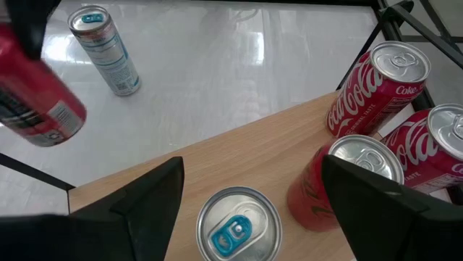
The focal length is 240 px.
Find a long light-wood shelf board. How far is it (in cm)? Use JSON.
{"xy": [256, 156], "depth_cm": 30.2}
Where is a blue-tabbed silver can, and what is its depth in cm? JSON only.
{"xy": [90, 22], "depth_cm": 30.1}
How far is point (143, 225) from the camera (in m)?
0.07
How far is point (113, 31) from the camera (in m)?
0.32
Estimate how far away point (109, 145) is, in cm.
36.4
